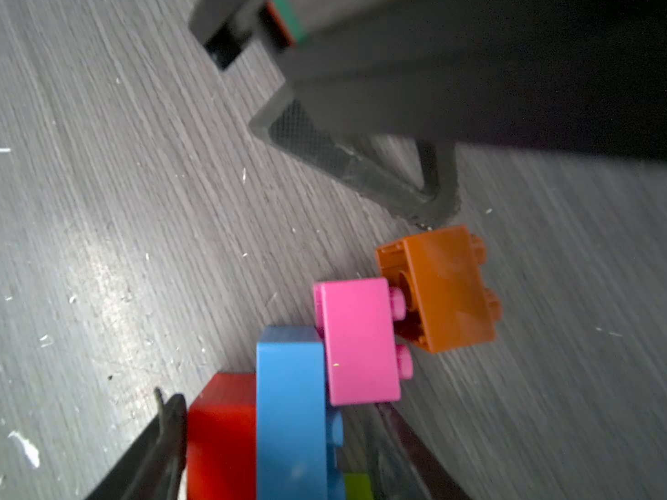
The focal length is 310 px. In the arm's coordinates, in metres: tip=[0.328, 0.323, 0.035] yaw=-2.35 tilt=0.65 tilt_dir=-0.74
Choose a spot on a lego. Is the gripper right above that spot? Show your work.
Lego: at (354, 340)
Going straight down, the gripper lands at: (290, 408)
Error right in the image: about 0.018 m
Error up in the image: about 0.020 m
Image right, in the arm's axes = (cos(yaw), sin(yaw)) = (cos(-2.35), sin(-2.35)) = (-0.703, -0.711)
Image up, in the arm's axes = (-sin(yaw), cos(yaw)) = (0.711, -0.703)
Move = error right * image right + error up * image up = 0.018 * (-0.703, -0.711) + 0.020 * (0.711, -0.703) = (0.002, -0.027) m
Goal = tip + move = (0.328, 0.323) + (0.002, -0.027) = (0.330, 0.296) m
Distance to move = sqrt(0.002^2 + (-0.027)^2) = 0.027 m
Lined up (within 0.02 m)? 0.027 >= 0.02, so no
